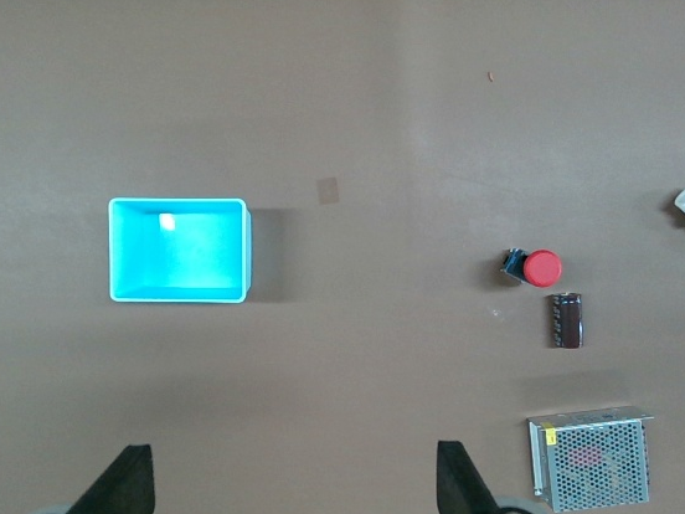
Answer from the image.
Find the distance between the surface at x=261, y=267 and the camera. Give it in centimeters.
57.0cm
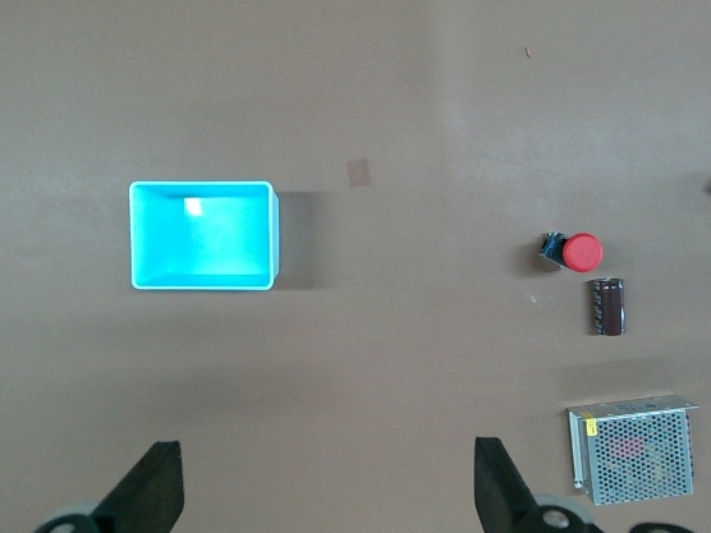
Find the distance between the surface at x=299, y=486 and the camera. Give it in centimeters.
58.6cm
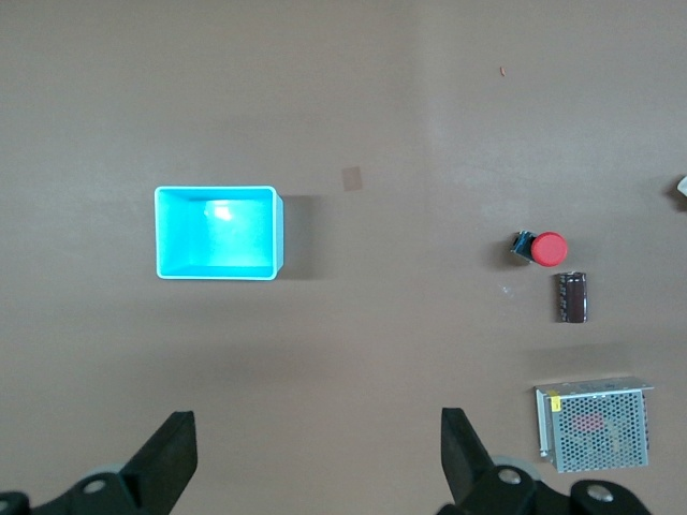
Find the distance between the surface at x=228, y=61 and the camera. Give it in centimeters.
53.6cm
